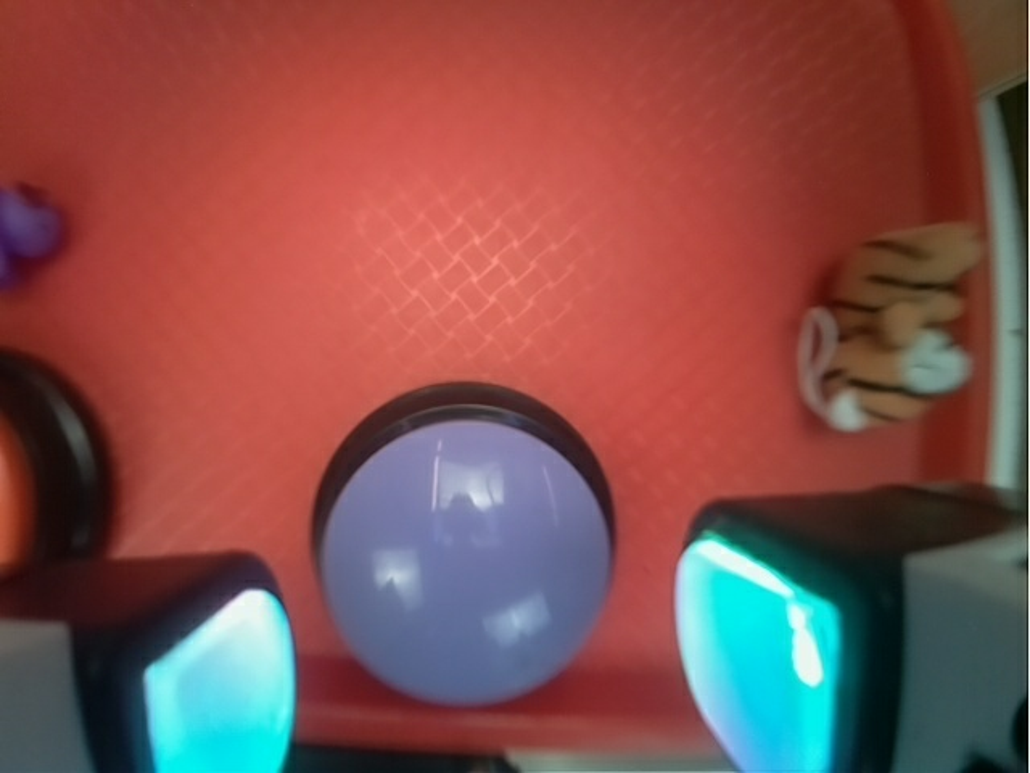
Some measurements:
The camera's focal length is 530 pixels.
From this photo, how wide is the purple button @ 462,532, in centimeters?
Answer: Around 7.3 cm
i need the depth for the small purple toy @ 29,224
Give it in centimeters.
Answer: Around 13.8 cm
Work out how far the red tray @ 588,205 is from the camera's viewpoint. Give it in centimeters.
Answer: Around 16.1 cm
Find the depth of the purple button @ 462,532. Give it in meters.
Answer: Around 0.124 m
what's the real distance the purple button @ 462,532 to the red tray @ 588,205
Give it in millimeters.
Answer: Around 104 mm
